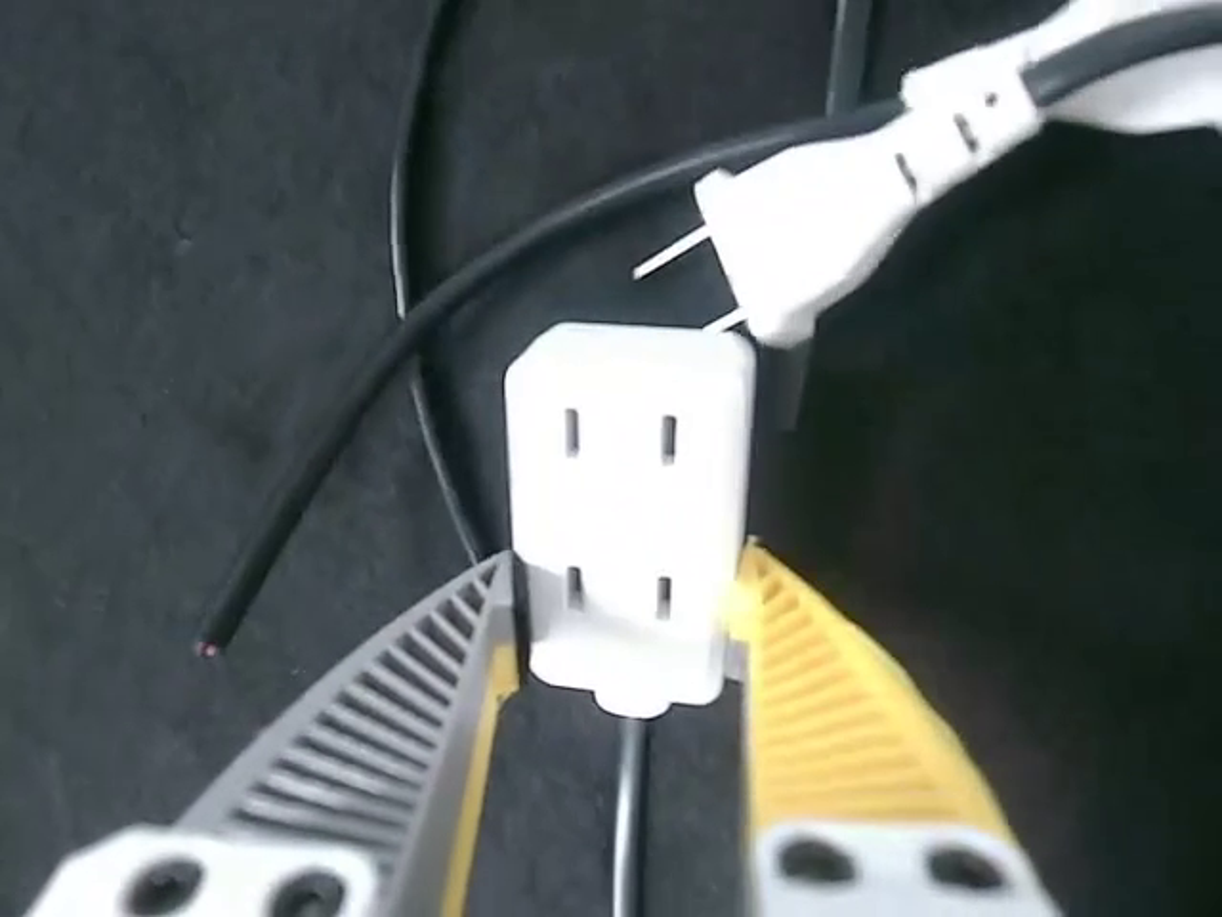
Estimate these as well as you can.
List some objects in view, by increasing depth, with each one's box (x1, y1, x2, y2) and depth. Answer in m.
- black cable: [1022, 4, 1222, 109]; 0.091 m
- white power plug: [695, 71, 1043, 348]; 0.101 m
- black cable: [825, 0, 873, 115]; 0.119 m
- black cable: [197, 99, 903, 655]; 0.138 m
- black cable: [611, 718, 651, 917]; 0.139 m

